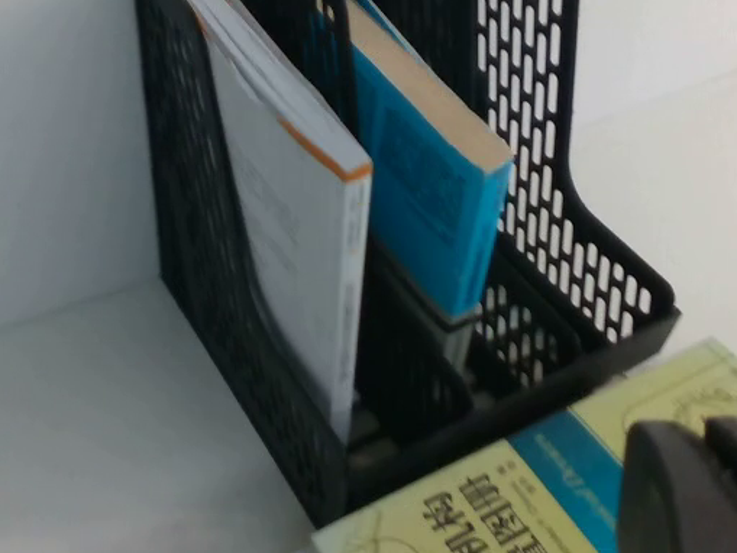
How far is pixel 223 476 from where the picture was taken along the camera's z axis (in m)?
0.556

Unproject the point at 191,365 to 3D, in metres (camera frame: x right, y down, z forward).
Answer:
(-0.124, 0.063, 0.615)

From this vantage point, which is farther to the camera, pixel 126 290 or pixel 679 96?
pixel 679 96

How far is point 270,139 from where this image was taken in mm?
410

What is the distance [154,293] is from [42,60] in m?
0.210

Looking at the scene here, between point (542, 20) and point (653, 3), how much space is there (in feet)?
0.909

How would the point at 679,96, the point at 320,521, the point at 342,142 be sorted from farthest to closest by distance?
the point at 679,96 > the point at 320,521 > the point at 342,142

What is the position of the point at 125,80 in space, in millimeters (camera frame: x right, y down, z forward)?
(-151, -122, 542)

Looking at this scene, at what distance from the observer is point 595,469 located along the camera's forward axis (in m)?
0.451

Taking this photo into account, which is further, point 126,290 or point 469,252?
point 126,290

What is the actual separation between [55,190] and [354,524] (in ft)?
0.988

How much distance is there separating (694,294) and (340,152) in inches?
18.07

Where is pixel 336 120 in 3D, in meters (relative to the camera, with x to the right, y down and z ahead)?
(-0.014, -0.069, 0.385)

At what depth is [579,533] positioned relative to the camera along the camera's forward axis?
16.74 inches

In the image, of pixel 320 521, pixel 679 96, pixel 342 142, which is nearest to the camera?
pixel 342 142

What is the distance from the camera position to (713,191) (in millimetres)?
828

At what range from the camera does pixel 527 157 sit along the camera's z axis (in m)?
0.621

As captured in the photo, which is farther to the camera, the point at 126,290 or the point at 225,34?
the point at 126,290

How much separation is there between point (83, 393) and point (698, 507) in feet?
1.809

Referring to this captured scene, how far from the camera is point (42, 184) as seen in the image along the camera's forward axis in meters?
0.556

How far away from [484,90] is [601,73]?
26.9 centimetres

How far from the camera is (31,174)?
546 millimetres

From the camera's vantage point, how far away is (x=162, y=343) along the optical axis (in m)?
0.625
